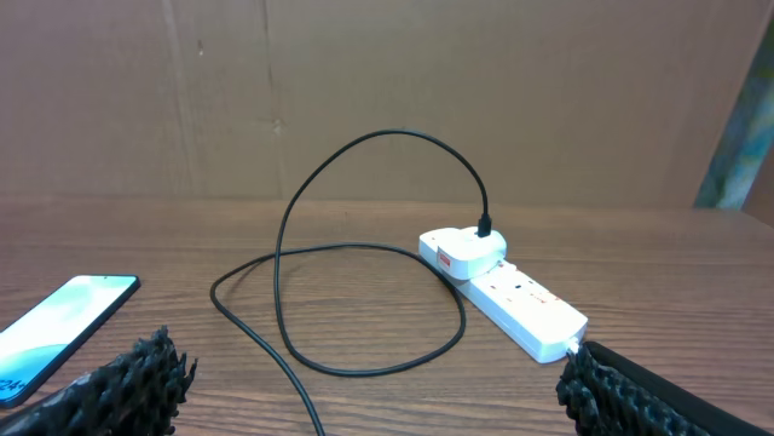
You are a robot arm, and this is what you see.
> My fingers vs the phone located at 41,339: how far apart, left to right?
0.300 m left, roughly.
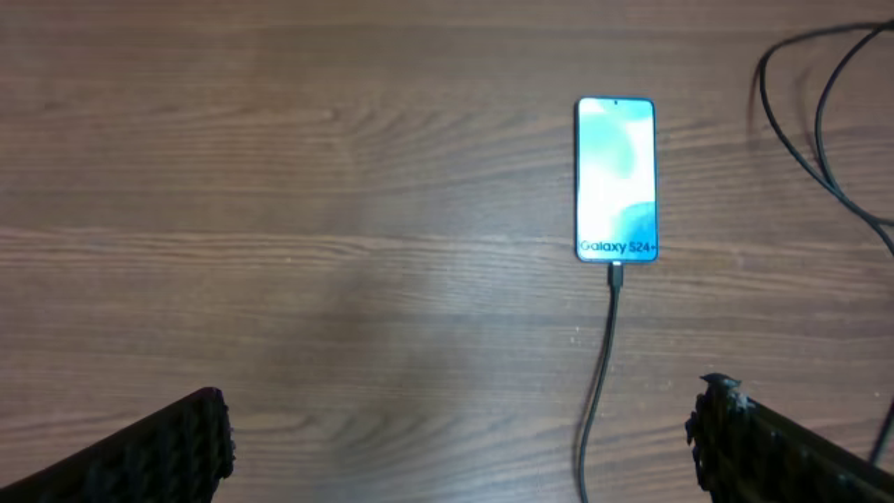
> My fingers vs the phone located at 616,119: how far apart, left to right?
0.160 m right, roughly.
